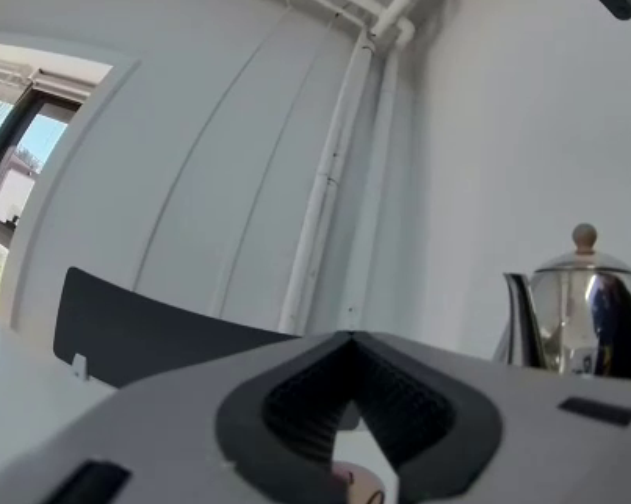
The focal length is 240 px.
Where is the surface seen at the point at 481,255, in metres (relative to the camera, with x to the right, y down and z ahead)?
(0.530, 0.027, 0.649)

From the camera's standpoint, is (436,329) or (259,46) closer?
(436,329)

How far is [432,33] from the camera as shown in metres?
1.17

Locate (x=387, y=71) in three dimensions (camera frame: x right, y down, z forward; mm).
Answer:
(406, -1090, 1122)

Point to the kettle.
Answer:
(587, 316)

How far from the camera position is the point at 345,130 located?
94.8 cm

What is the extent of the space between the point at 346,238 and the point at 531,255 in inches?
25.96

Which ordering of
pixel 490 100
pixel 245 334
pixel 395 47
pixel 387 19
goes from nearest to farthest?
pixel 245 334 → pixel 490 100 → pixel 387 19 → pixel 395 47

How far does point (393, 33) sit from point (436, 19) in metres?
0.60

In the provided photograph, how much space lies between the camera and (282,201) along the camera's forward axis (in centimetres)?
90.4

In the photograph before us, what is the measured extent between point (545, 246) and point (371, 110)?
105.9 centimetres

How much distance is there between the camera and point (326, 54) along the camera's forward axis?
1067 mm

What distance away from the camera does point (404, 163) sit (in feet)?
3.67

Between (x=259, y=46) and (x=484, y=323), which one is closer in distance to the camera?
(x=484, y=323)

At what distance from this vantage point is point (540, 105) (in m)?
0.46

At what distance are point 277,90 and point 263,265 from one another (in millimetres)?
803

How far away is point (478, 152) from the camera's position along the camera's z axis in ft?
2.35

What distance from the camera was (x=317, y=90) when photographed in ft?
3.33
